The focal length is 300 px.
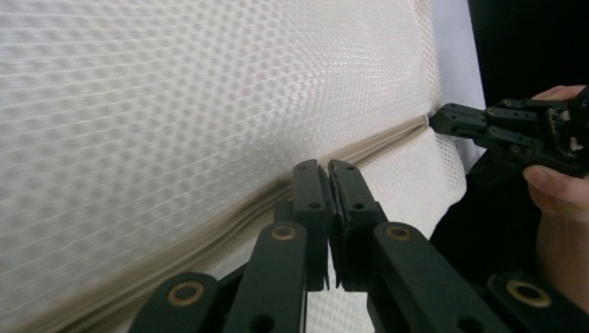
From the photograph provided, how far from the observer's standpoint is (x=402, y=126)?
233mm

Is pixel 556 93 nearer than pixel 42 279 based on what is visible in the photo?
No

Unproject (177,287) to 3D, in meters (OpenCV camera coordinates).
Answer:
(-0.022, 0.023, 0.056)

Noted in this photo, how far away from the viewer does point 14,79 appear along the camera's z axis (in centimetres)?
7.8

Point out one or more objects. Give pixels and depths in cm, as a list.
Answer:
- zipper [209,235]: 9.4 cm

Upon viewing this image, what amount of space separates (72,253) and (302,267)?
0.07m

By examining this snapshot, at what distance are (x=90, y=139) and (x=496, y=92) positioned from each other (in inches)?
20.79

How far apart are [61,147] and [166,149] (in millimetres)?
29

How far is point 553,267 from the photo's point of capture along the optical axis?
33.2cm

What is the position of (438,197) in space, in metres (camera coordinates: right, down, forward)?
(0.127, 0.027, 0.265)

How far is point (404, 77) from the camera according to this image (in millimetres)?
240

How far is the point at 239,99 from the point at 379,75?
125mm

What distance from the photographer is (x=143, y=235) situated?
8.5 centimetres

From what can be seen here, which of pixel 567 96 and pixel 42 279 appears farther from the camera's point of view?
pixel 567 96

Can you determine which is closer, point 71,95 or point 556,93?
point 71,95

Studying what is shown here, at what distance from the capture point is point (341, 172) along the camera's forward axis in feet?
0.33

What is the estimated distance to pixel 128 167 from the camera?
0.313ft

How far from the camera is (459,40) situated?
38.5 centimetres
